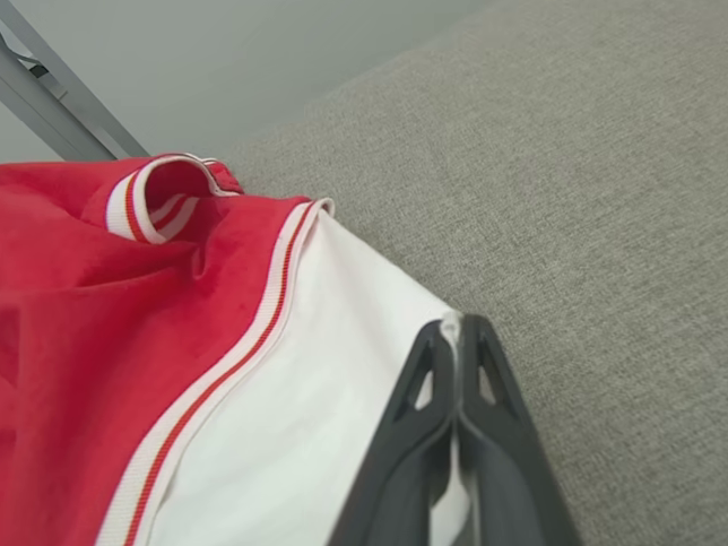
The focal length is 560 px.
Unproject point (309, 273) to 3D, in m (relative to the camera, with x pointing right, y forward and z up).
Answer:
(-0.017, 0.186, 0.000)

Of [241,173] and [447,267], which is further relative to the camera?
[241,173]

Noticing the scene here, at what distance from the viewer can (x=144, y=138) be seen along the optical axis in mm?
634

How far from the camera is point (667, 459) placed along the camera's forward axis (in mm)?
116

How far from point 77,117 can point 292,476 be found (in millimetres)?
577

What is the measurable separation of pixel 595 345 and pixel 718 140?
86 millimetres

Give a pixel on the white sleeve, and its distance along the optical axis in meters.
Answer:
[268,467], 0.149 meters

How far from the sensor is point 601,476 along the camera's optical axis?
0.393 feet

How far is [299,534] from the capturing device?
13.4 cm

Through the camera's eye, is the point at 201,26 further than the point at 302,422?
Yes

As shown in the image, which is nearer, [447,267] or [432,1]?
[447,267]

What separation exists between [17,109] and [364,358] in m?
0.58

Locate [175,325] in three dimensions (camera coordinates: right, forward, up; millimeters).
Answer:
(-63, 201, -18)

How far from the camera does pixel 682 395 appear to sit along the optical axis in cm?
12.3

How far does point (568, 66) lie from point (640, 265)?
4.83 inches

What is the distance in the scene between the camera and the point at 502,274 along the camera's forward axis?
0.17 meters

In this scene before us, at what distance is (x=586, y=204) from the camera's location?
0.575ft

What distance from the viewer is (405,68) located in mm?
321
